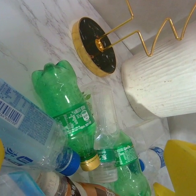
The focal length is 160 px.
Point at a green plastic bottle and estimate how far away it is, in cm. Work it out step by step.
Pixel: (64, 102)
Edges: (46, 64), (97, 166)
Span in pixels = √((97 − 46)² + (166 − 64)²) = 114 px
Real span ≈ 15.9 cm
Distance from the camera = focal length × real span / span in pixels = 160 × 15.9 / 114 = 22.3 cm
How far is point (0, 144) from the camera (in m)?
0.092
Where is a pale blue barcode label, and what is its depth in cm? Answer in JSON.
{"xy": [5, 118], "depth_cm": 13.9}
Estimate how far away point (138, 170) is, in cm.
28.3
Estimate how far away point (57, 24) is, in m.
0.331
